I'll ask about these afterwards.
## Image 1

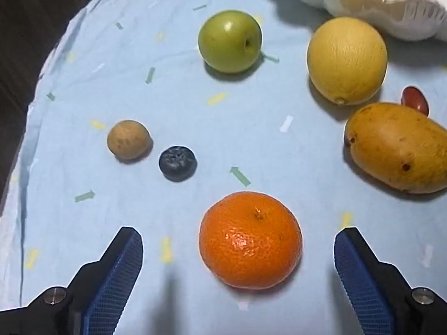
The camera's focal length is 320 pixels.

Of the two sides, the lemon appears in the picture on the right.
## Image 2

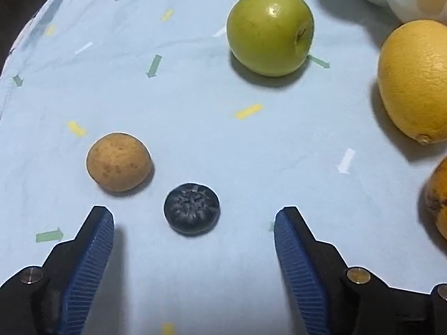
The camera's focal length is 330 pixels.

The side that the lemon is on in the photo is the right.
